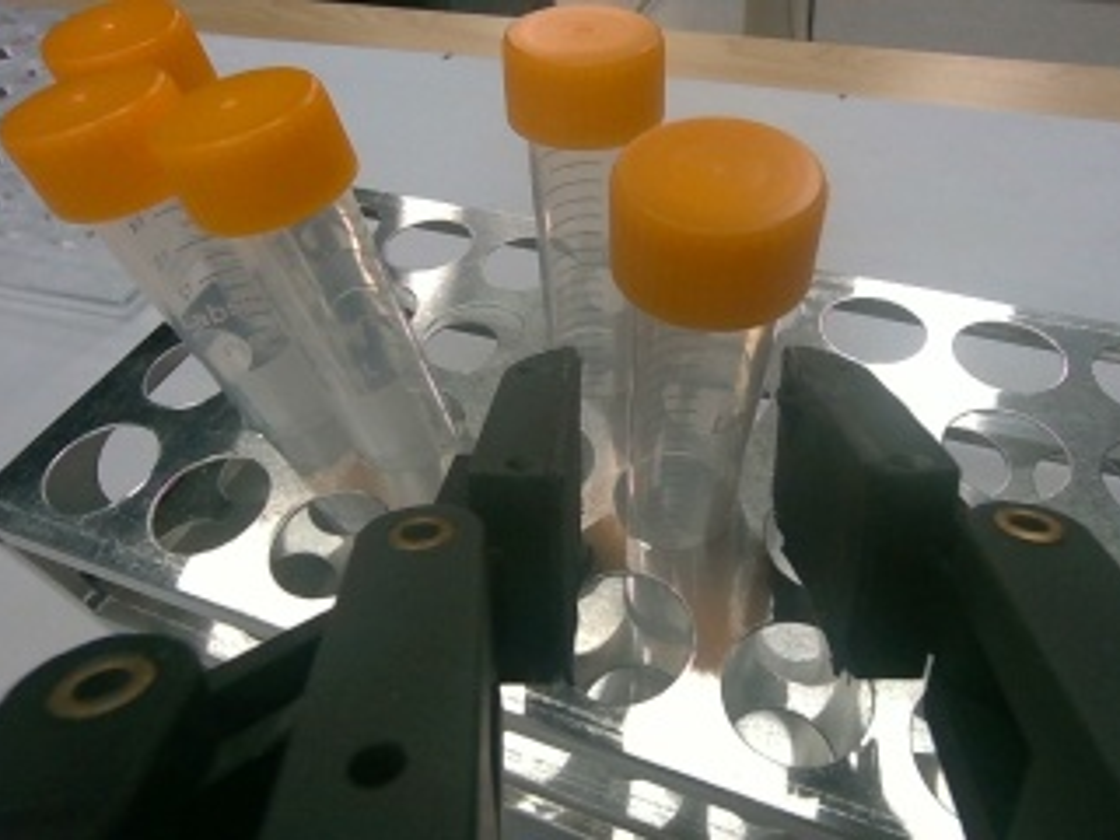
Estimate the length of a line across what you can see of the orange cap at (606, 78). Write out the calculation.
Real span: about 2.0 cm
Edges: (505, 78), (663, 78)
Apparent span = 663 - 505 = 158 px
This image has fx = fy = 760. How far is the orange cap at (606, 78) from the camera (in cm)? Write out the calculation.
Depth = focal length * real span / apparent span = 760 * 2.0 / 158 = 9.6 cm
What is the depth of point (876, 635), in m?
0.079
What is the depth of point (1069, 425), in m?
0.121
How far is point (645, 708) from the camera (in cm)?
9.6
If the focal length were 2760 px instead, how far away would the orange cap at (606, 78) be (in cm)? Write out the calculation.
Depth = focal length * real span / apparent span = 2760 * 2.0 / 158 = 34.9 cm
